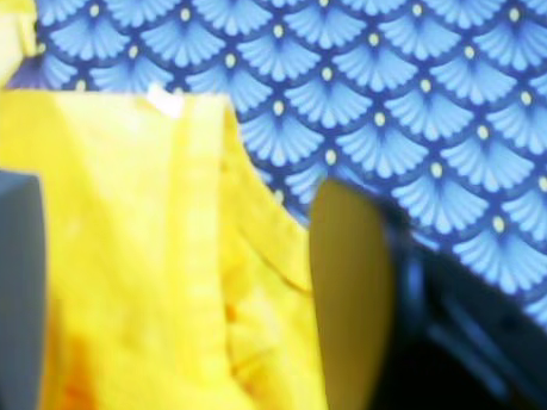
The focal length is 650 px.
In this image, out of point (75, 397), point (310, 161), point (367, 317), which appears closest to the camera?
point (367, 317)

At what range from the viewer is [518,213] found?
249 millimetres

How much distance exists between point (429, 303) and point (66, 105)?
0.155 metres

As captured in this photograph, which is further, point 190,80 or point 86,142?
point 190,80

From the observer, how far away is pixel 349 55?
27.8cm

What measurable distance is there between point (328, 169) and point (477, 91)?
72 millimetres

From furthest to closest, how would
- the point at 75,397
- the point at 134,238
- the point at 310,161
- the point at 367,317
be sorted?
1. the point at 310,161
2. the point at 134,238
3. the point at 75,397
4. the point at 367,317

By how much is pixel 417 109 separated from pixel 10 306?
0.208 m

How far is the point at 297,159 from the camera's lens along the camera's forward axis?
0.248m

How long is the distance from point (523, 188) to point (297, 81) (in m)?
0.092

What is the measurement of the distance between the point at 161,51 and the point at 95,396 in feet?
0.509

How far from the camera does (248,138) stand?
0.820ft

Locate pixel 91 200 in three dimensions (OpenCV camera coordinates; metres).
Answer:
(-0.053, -0.001, 0.183)

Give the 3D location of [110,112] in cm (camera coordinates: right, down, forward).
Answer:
(-5.3, -2.9, 20.7)

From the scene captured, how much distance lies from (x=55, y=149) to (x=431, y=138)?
143mm

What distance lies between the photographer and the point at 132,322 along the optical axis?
16.6 centimetres

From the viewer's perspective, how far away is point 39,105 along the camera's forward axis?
19.9cm

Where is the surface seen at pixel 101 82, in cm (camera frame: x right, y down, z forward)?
(-6.7, -4.7, 25.1)

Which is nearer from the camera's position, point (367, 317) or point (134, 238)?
point (367, 317)

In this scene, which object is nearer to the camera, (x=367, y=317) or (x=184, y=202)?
(x=367, y=317)

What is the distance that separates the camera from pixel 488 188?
25.3 centimetres

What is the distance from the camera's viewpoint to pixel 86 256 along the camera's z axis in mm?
173

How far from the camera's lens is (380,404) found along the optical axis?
0.298 feet
